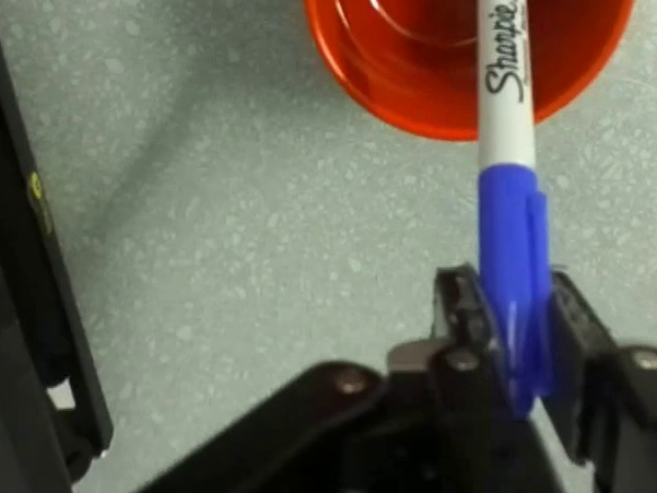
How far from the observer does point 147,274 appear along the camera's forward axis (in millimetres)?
355

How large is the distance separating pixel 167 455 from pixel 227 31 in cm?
20.8

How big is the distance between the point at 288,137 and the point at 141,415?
15.8cm

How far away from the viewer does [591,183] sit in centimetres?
32.1

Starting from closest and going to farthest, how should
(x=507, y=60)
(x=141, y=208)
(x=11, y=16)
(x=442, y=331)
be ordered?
1. (x=442, y=331)
2. (x=507, y=60)
3. (x=11, y=16)
4. (x=141, y=208)

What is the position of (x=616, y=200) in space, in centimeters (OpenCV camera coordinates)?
(11.7, -1.9, 32.4)

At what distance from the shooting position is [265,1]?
0.992ft

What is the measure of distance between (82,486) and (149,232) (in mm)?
149

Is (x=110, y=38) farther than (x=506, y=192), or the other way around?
(x=110, y=38)

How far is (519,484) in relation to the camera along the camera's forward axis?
0.302 feet

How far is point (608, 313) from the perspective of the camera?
1.131 ft

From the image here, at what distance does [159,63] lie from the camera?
316mm

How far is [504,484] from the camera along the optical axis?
9.2 centimetres

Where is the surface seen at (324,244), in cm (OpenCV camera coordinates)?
(-0.2, -0.1, 34.2)

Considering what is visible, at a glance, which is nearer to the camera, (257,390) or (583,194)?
(583,194)

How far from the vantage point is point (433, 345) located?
144 mm

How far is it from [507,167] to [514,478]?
0.293 ft

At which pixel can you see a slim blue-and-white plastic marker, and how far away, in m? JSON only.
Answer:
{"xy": [507, 140], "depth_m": 0.173}
